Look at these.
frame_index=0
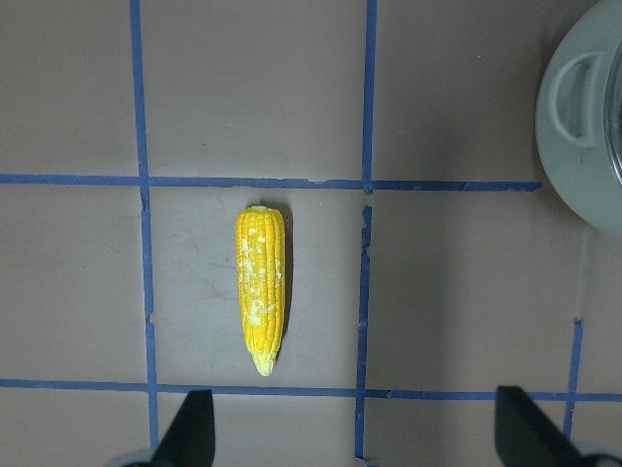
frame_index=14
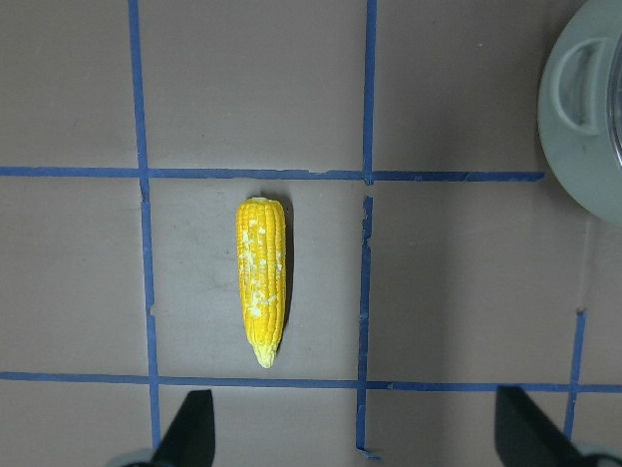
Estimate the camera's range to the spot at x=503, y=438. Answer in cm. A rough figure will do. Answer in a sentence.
The depth is 14 centimetres.
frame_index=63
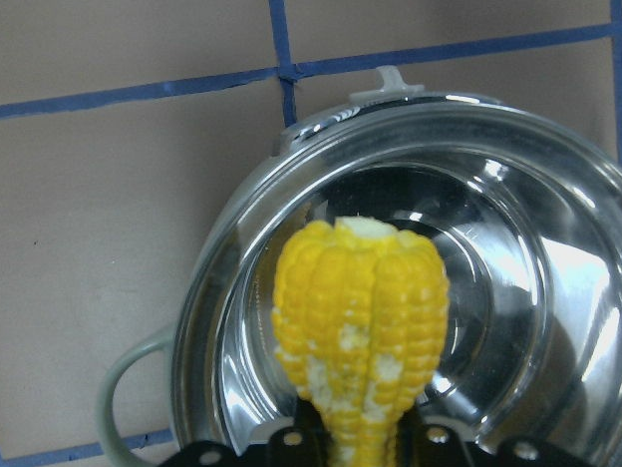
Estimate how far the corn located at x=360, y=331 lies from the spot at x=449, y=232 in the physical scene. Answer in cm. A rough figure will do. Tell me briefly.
~17 centimetres
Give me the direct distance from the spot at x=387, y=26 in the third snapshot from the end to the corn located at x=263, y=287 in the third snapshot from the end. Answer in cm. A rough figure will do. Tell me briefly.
29 centimetres or so.
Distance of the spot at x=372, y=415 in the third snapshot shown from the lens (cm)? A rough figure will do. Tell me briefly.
Looks like 13 centimetres.
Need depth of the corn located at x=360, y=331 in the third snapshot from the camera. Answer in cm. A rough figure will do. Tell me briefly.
13 centimetres.
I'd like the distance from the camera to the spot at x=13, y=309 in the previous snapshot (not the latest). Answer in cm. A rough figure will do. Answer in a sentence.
I'd estimate 53 centimetres.
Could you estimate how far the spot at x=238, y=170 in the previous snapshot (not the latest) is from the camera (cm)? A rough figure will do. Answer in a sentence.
It's 49 centimetres away.
